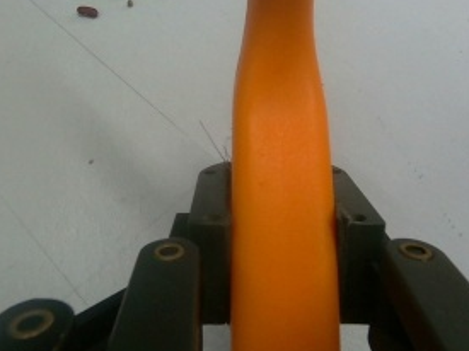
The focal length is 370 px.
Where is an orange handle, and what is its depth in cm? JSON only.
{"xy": [285, 312], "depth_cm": 7.4}
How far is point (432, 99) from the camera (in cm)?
22.4
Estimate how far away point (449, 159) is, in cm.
20.4
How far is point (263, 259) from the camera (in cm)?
7.8
